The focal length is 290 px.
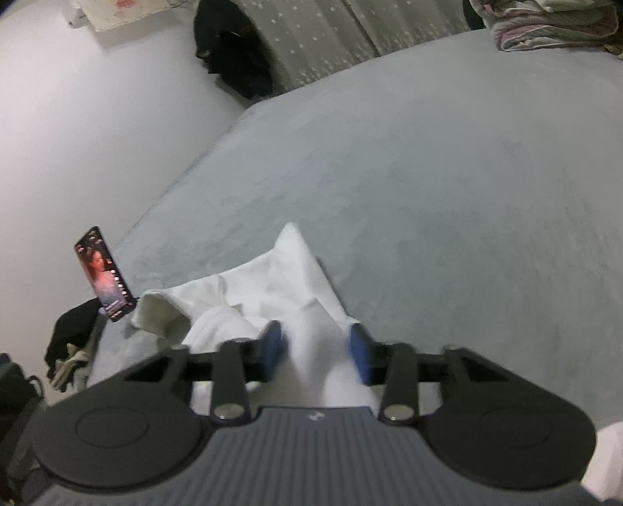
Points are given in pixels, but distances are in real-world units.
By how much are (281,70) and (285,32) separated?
0.378 metres

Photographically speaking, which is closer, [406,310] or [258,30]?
[406,310]

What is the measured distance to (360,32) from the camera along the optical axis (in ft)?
5.738

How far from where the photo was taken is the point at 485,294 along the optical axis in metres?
0.182

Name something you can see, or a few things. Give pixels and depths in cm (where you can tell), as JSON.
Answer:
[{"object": "white T-shirt", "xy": [273, 280]}, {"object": "phone", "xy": [105, 269], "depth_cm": 40.5}]

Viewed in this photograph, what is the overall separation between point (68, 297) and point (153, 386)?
1.919 m

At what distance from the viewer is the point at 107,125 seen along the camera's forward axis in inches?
57.20

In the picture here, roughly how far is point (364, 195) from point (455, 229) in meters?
0.138

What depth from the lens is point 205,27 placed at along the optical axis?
5.649 feet

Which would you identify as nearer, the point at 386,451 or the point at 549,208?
the point at 386,451

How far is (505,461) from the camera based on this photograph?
37 millimetres

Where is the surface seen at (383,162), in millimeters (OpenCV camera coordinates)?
(96, -136, 383)

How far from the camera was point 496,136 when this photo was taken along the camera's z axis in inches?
11.63

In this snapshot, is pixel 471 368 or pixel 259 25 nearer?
pixel 471 368

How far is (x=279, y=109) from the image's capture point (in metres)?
1.174

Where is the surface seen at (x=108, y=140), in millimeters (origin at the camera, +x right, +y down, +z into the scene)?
(-1402, -809, 1479)

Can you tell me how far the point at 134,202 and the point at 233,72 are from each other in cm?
134.4

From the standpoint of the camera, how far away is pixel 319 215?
37.0 cm
